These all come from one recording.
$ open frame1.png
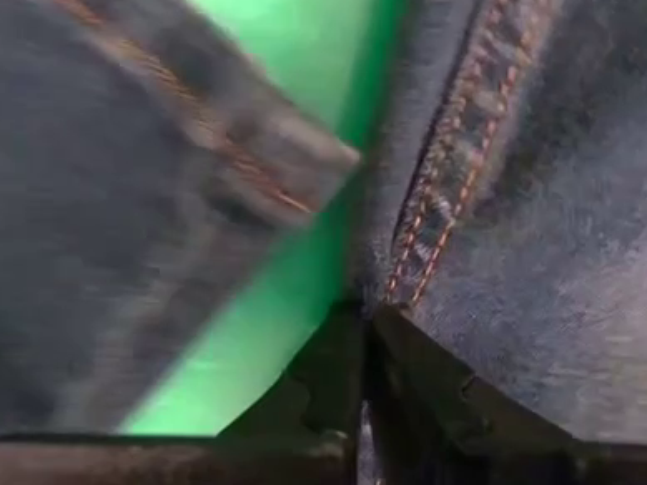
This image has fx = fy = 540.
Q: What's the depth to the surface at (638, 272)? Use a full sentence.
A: The surface at (638, 272) lies at roughly 13.0 centimeters from the camera.
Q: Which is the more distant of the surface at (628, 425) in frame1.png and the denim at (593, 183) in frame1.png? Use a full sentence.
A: Of the surface at (628, 425) in frame1.png and the denim at (593, 183) in frame1.png, the one farther from the camera is the surface at (628, 425) in frame1.png.
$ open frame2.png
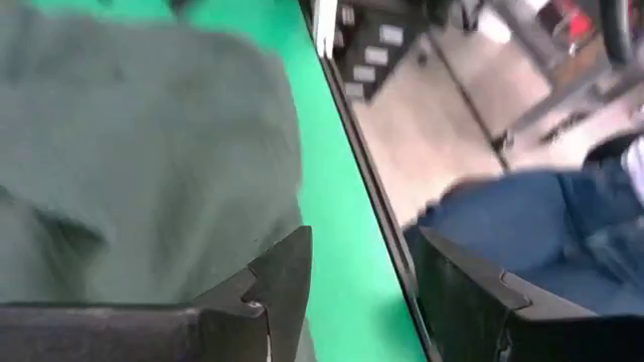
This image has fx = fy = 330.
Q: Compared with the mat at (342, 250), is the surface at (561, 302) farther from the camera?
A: no
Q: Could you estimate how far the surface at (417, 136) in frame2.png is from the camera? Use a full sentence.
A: The camera sees the surface at (417, 136) in frame2.png at a depth of 174.0 centimeters.
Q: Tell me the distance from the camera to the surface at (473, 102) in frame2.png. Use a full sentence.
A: The range from the camera to the surface at (473, 102) in frame2.png is 216.6 centimeters.
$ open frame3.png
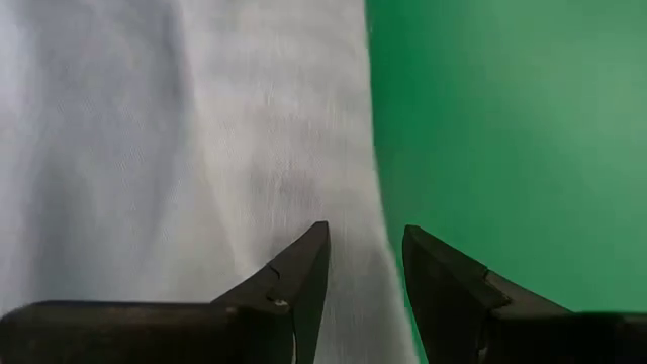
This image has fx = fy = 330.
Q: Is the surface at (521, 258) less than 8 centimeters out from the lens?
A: no
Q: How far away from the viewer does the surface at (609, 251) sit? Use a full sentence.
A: The surface at (609, 251) lies at roughly 14.2 centimeters from the camera.
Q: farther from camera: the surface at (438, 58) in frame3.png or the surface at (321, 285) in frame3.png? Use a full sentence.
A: Comparing how far the surface at (438, 58) in frame3.png and the surface at (321, 285) in frame3.png are from the camera, the farther is the surface at (438, 58) in frame3.png.
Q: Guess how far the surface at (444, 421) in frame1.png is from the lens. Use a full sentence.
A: By my estimate, the surface at (444, 421) in frame1.png is 6.2 centimeters from the camera.
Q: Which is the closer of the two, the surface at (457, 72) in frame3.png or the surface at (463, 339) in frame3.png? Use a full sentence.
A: Between the surface at (457, 72) in frame3.png and the surface at (463, 339) in frame3.png, the one closer to the camera is the surface at (463, 339) in frame3.png.
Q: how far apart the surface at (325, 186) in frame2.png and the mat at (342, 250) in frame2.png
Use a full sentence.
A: Measured in 3D, the distance from the surface at (325, 186) in frame2.png to the mat at (342, 250) in frame2.png is 6.2 centimeters.
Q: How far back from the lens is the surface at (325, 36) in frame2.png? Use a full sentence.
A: Relative to the camera, the surface at (325, 36) in frame2.png sits at a depth of 40.3 centimeters.
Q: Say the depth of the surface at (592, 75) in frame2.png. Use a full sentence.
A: From where the picture was taken, the surface at (592, 75) in frame2.png is about 168.4 centimeters away.
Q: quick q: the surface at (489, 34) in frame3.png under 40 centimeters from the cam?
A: yes
